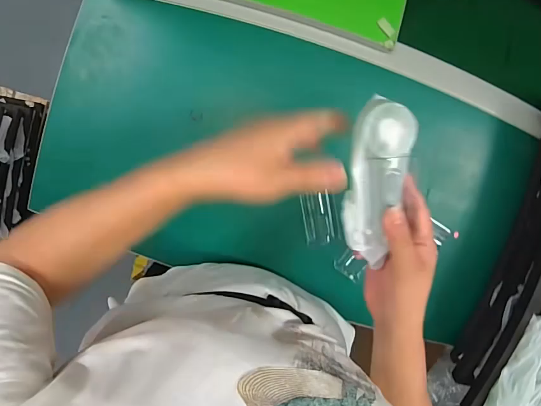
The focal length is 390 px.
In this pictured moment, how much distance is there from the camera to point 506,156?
511mm

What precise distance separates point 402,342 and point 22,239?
33.0cm

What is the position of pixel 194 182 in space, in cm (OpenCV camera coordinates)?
(-5.6, -1.5, 28.3)

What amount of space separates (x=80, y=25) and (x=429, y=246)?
518 millimetres

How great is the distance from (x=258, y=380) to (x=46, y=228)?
0.19m

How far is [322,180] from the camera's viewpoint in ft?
0.92

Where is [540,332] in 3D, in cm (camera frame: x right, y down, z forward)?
(34.8, 17.1, 39.3)

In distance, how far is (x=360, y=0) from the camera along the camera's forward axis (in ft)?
1.44

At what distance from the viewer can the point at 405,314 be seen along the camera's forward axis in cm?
31.9

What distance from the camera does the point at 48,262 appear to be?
0.26m

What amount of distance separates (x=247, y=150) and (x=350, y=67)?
0.27 meters

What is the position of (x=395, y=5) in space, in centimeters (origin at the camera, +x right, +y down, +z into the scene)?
(16.5, -24.7, 43.9)

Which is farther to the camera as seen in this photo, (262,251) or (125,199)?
(262,251)

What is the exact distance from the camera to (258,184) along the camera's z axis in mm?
287

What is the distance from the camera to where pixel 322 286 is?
52.4 cm

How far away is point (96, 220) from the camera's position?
270 millimetres

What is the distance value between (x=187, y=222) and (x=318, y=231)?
17.9 cm

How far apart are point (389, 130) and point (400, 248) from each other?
0.10 meters

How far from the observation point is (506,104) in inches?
19.52
